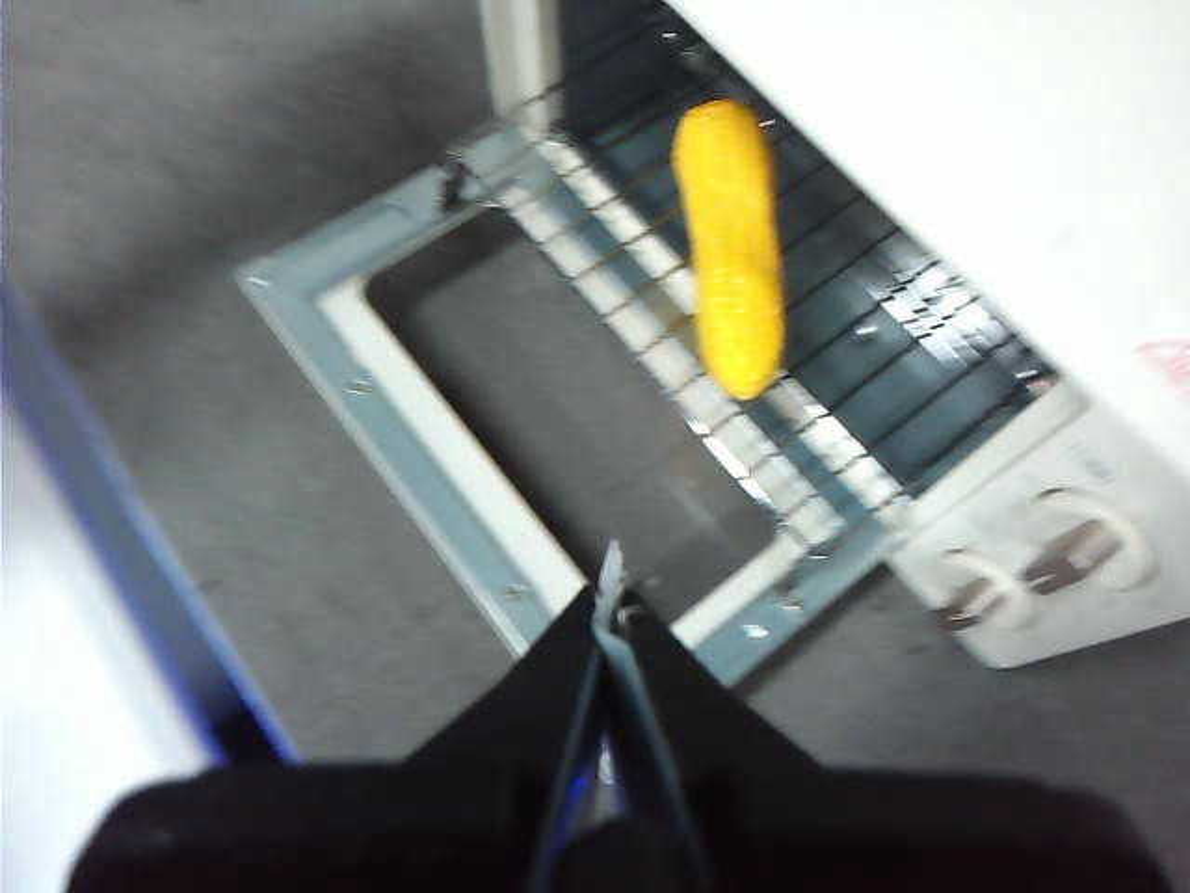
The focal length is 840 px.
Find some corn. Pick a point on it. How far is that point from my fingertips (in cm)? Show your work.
Where the fingertips would meet: pixel (608, 605), depth: about 13.4 cm
Corn: pixel (729, 242), depth: about 33.4 cm
Ahead = object depth - fingertip depth = 33.4 - 13.4 = 20.0 cm
Right of the fingertips: about 4.8 cm
Down from the fingertips: about -10.6 cm
Straight-line distance = sqrt(ahead^2 + right^2 + down^2) = sqrt(20.0^2 + 4.8^2 + (-10.6)^2) = 23.1 cm
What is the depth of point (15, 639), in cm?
37.3
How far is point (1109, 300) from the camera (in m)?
0.227
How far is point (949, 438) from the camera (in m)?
0.411
